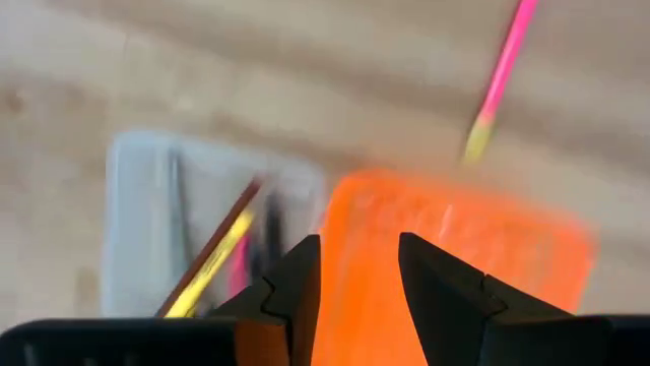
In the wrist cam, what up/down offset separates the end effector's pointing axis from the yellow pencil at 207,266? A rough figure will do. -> down: 71 millimeters
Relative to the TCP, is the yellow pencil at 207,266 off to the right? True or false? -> false
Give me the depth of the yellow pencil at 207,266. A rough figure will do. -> 222 millimeters
